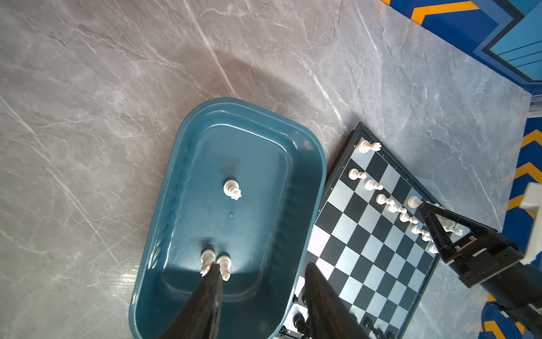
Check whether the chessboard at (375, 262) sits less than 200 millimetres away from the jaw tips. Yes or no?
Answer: No.
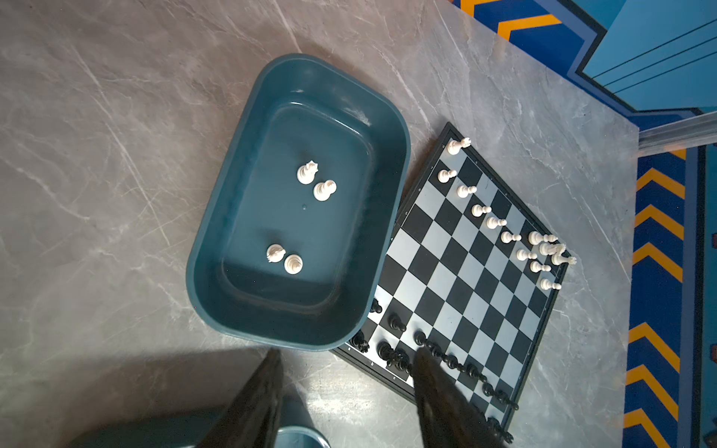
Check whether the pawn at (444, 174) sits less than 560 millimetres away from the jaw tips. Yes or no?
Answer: Yes.
